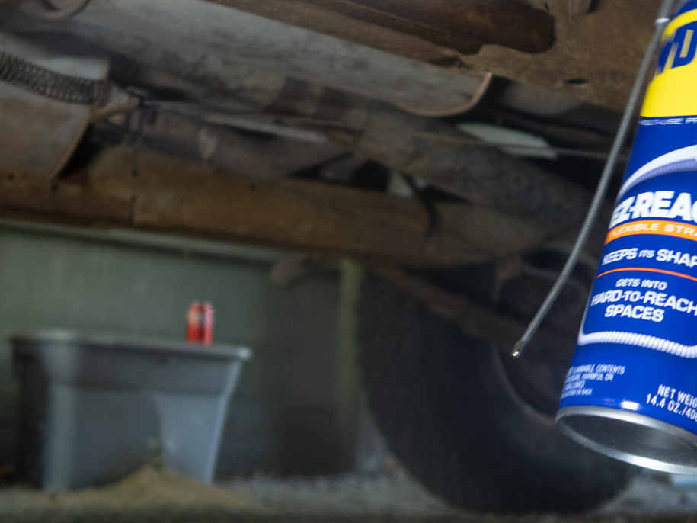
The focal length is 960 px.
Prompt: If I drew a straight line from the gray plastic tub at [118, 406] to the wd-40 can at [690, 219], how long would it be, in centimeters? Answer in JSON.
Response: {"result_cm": 158.7}

